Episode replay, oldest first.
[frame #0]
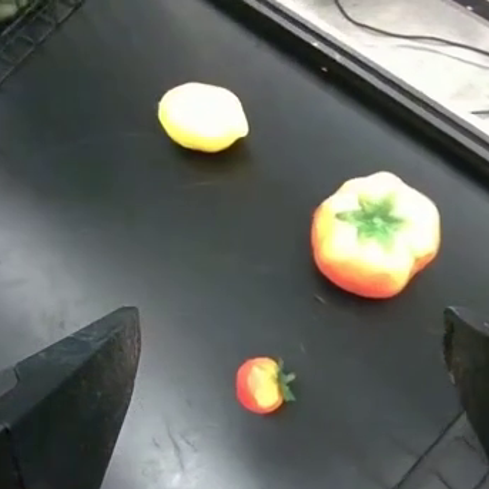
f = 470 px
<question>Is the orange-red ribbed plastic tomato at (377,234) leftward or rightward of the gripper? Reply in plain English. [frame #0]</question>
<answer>The answer is right.</answer>
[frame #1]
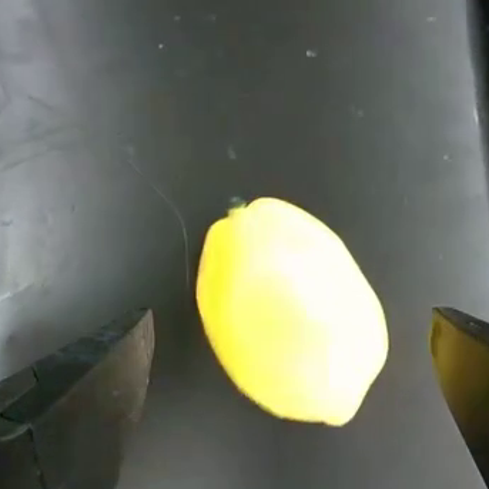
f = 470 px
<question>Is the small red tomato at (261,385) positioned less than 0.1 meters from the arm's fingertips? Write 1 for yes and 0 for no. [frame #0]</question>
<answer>0</answer>
